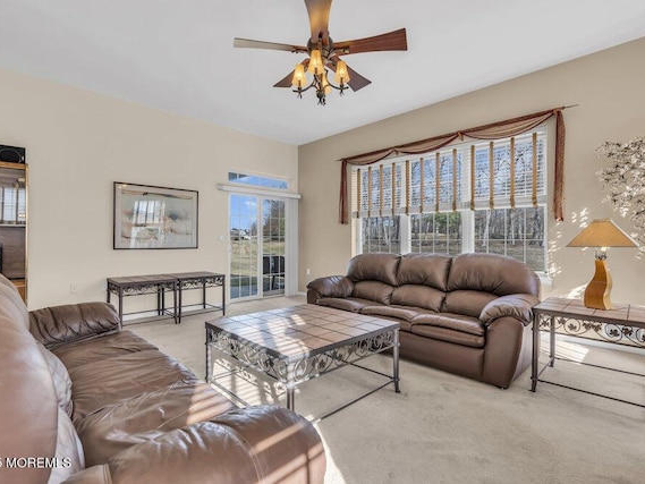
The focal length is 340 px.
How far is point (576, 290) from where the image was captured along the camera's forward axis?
3.68 meters

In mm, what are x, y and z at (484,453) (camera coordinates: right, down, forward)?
(877, 1147, 1827)

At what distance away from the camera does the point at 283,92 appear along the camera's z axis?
4.42m

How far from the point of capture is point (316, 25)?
235cm

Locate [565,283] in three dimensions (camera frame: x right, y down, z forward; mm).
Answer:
(2700, 466, 3759)

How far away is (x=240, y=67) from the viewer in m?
3.78

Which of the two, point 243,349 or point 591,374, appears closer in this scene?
point 243,349

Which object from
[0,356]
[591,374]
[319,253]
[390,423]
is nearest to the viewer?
[0,356]

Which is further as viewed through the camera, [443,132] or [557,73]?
[443,132]

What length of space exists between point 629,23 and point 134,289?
6110 mm

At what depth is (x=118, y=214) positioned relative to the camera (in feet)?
15.3

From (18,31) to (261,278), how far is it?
14.9 ft

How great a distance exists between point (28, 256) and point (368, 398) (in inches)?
165

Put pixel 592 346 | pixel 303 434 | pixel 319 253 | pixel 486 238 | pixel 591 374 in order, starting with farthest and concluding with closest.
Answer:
pixel 319 253, pixel 486 238, pixel 592 346, pixel 591 374, pixel 303 434

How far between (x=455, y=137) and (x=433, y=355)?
2.99 meters

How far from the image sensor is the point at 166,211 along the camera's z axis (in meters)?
5.09

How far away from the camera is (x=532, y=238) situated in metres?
4.08

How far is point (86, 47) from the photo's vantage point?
3.38m

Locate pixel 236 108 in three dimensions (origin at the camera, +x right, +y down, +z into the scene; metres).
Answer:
(-1.26, -1.96, 4.93)

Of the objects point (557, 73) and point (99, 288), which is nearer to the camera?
point (557, 73)

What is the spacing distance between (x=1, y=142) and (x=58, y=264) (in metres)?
1.51

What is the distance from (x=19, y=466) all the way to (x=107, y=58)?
13.7 feet

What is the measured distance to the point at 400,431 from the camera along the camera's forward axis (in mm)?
2034
